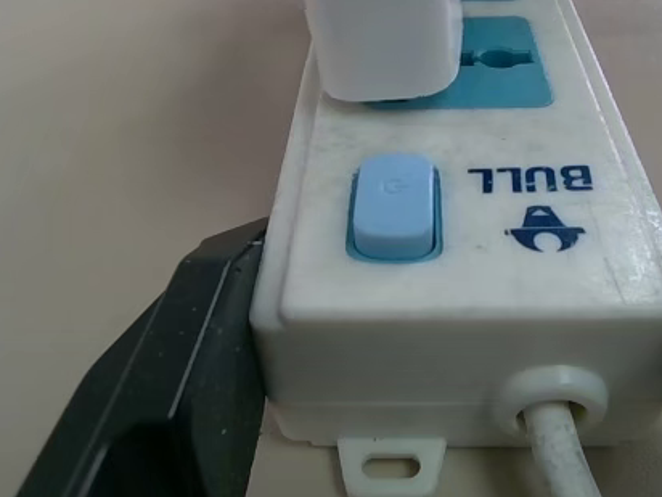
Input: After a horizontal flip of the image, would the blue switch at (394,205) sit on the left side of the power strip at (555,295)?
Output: no
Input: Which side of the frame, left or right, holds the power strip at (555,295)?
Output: right
